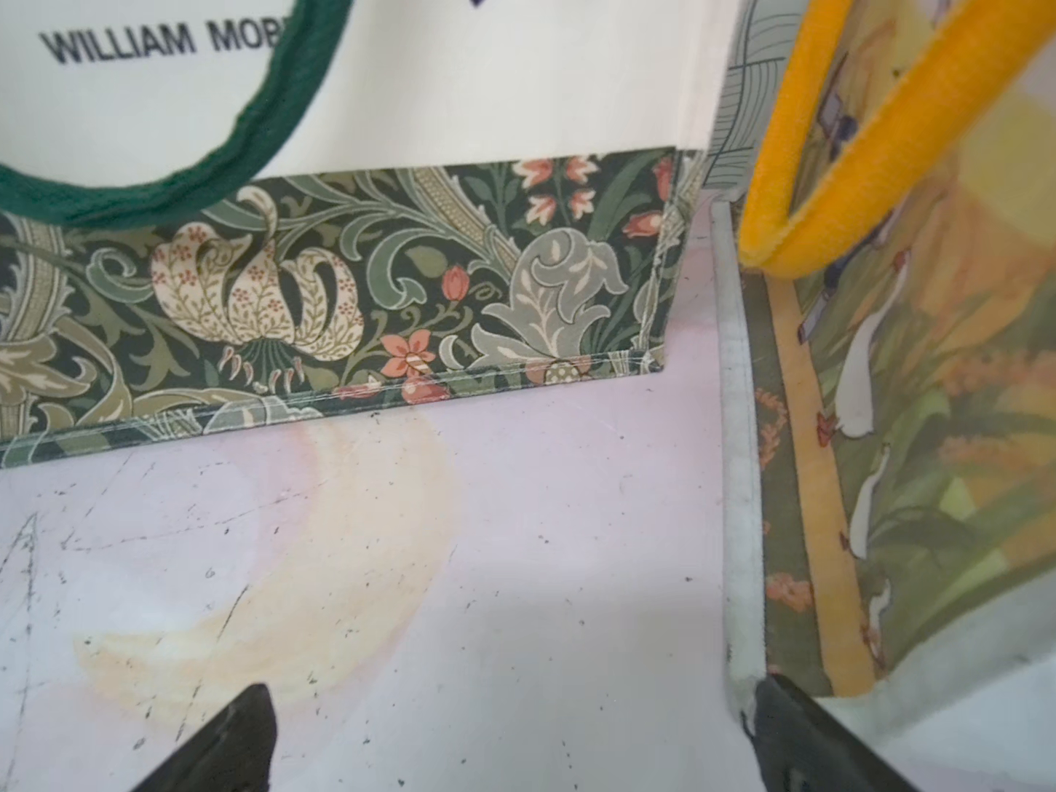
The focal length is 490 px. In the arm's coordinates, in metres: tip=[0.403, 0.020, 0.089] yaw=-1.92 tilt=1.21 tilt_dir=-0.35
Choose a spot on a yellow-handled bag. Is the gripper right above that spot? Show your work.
Yellow-handled bag: pixel (987, 379)
Where the gripper would land: (509, 778)
Gap right in the image ≈ 0.106 m
Gap up in the image ≈ 0.056 m
Image right, in the arm's axes = (cos(yaw), sin(yaw)) = (cos(-1.92), sin(-1.92)) = (-0.342, -0.940)
Image up, in the arm's axes = (-sin(yaw), cos(yaw)) = (0.940, -0.342)
Move = gap right × image right + gap up × image up = 0.106 × (-0.342, -0.940) + 0.056 × (0.940, -0.342) = (0.016, -0.119) m
New position = tip + move = (0.403, 0.020) + (0.016, -0.119) = (0.419, -0.099) m
Length of the move = √(0.016² + (-0.119)²) = 0.120 m
Lined up (within 0.02 m)? 0.120 ≥ 0.02, so no
